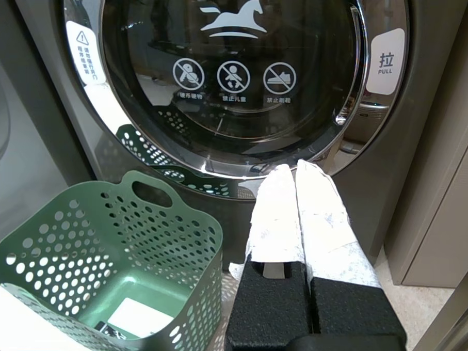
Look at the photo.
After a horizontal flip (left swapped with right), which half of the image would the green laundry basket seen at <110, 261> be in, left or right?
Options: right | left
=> right
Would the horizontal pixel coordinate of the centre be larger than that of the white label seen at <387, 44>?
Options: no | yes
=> no
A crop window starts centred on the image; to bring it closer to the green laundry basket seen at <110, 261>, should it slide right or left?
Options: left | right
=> left
